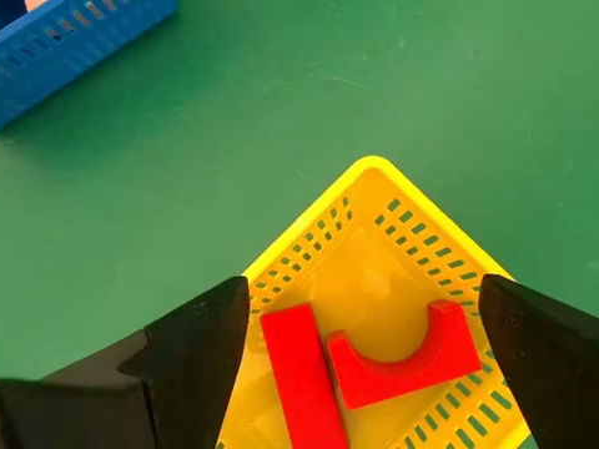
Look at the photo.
Prompt: In image coordinates, must the yellow tray at x=371, y=256 move up or down to reach the red bar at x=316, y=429?
Response: down

Prompt: Looking at the image, are the gripper's fingertips to the left or to the right of the red bar?
Response: right

Prompt: Which way do you shift the gripper sideways to widen the gap between it and the yellow tray at x=371, y=256?
Response: left

Prompt: Moving forward 0.03 metres, would the gripper's fingertips go farther than the red bar?
Response: Nope.

